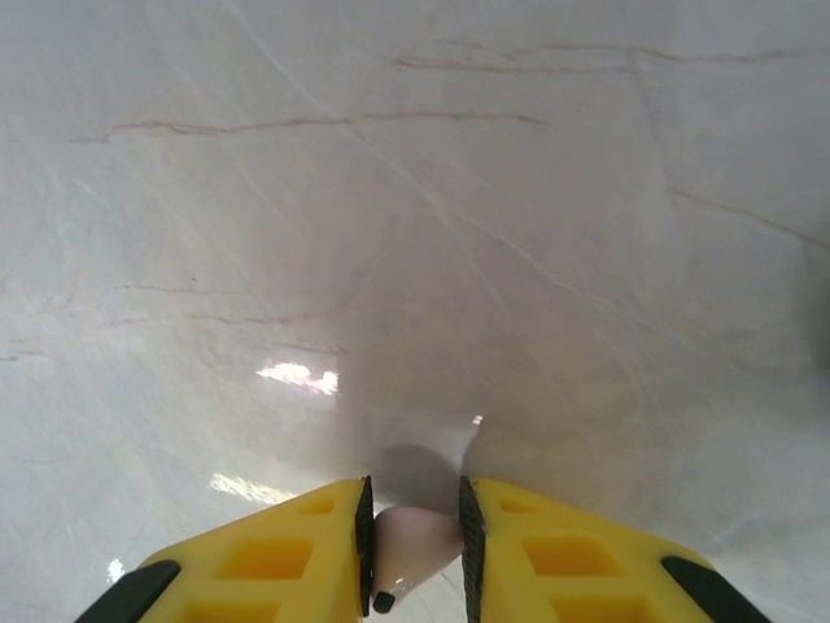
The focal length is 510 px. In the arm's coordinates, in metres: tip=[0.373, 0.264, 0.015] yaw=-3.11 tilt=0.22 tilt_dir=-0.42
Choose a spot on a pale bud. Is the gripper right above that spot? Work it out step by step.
Pale bud: at (418, 547)
Spot straight below the gripper: (417, 505)
Error right in the image ≈ 0.002 m
Error up in the image ≈ -0.002 m
Image right, in the arm's axes = (cos(yaw), sin(yaw)) = (cos(-3.11), sin(-3.11)) = (-1.000, -0.032)
Image up, in the arm's axes = (-sin(yaw), cos(yaw)) = (0.032, -1.000)
Move = error right * image right + error up * image up = 0.002 * (-1.000, -0.032) + (-0.002) * (0.032, -1.000) = (-0.002, 0.002) m
New position = tip + move = (0.373, 0.264) + (-0.002, 0.002) = (0.371, 0.266) m
Distance to move = sqrt((-0.002)^2 + 0.002^2) = 0.003 m
Lined up (within 0.02 m)? 0.003 < 0.02, so yes
